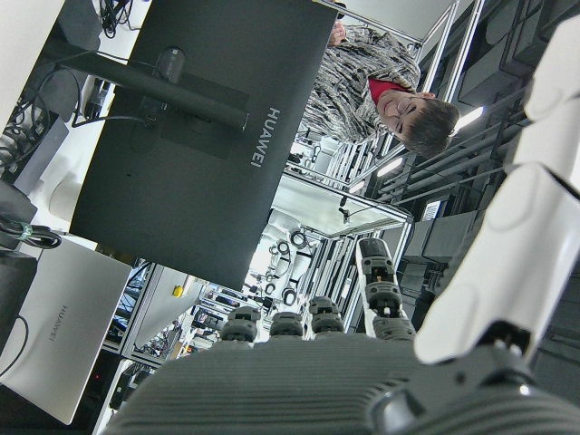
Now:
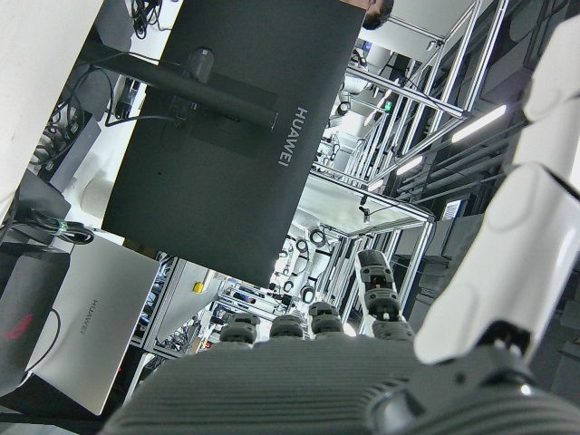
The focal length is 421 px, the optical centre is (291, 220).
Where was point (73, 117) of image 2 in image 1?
[39, 118]
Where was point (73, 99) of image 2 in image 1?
[38, 99]
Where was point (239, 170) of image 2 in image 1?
[211, 171]
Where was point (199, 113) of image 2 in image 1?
[170, 114]
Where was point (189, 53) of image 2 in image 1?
[159, 53]
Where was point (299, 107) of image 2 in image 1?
[271, 107]
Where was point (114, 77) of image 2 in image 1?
[82, 77]
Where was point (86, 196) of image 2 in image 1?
[54, 199]
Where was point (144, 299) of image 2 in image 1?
[115, 304]
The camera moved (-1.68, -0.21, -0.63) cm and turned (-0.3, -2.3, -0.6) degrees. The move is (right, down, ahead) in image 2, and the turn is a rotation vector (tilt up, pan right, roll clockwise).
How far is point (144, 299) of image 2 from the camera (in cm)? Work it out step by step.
In image 1: (115, 304)
Lens distortion: small
With the camera's turn undone = (115, 304) rotated by (0.3, 2.3, 0.6) degrees = (134, 299)
Parallax in x = 134 - 144 = -10 px
Pixels from centre = 134 - 291 = -157 px
Depth = (focal length * move right - pixels from centre * move ahead) / parallax = (421 * (-1.68) - (-157) * (-0.63)) / (-10) = (-707.28 - 98.91) / (-10) = -806.19 / (-10) = 80.6 cm
